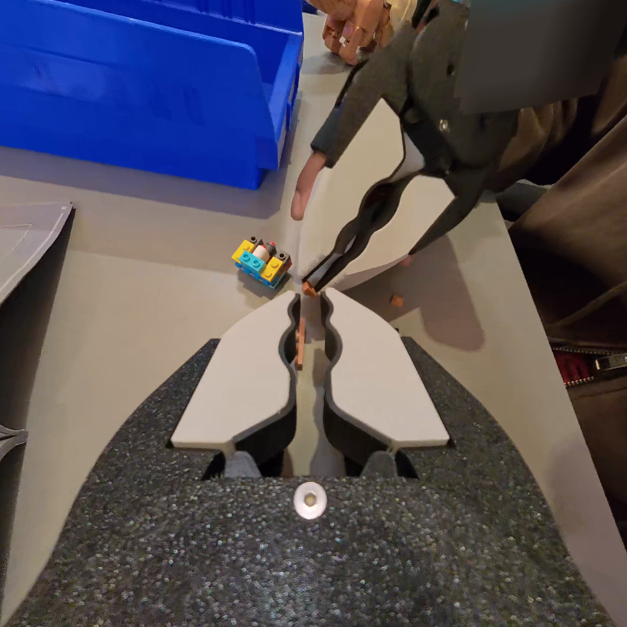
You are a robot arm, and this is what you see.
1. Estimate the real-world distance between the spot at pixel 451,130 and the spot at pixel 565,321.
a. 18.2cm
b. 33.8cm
a
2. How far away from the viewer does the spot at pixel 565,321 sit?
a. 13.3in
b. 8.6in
b
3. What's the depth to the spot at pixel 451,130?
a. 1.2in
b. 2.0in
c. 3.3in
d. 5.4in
d
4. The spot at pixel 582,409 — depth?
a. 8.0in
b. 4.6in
a
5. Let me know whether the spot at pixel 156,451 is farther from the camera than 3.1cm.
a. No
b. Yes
b
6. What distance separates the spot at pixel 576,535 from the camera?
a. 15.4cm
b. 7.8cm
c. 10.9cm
a
